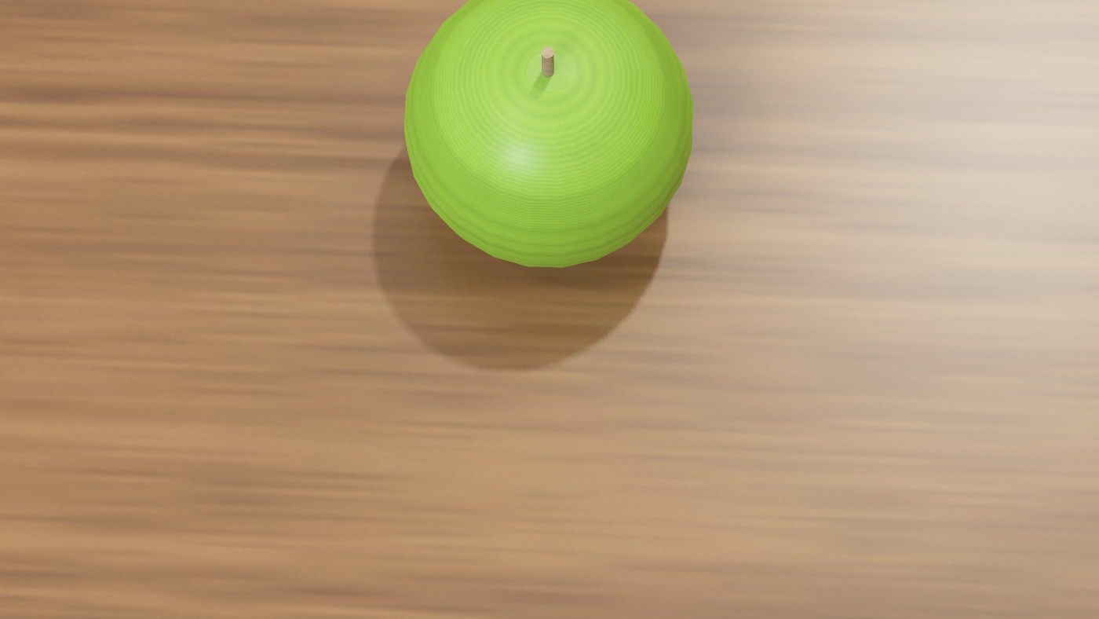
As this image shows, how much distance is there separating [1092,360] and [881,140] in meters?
0.07

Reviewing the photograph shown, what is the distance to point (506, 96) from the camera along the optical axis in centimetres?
84.7

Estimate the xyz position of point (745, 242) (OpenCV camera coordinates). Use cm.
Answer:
(4.2, -1.4, 89.4)

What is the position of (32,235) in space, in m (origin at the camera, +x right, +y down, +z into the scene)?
(-0.111, -0.016, 0.896)

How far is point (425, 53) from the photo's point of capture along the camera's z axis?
86.5 cm

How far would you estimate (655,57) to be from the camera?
85.8cm

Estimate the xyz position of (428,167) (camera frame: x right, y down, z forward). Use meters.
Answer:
(-0.025, -0.029, 0.860)

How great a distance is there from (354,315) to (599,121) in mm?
78

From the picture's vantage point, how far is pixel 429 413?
0.88 metres

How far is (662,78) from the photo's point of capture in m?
0.86

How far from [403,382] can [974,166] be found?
0.13m

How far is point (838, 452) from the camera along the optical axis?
2.883ft

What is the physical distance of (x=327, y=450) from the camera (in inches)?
34.63

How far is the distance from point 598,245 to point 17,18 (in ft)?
0.48

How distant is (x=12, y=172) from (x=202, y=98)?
0.04 m

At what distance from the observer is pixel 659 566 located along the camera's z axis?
0.87m

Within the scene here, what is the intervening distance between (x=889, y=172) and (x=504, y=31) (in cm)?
9.8

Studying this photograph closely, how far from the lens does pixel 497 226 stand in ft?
2.81
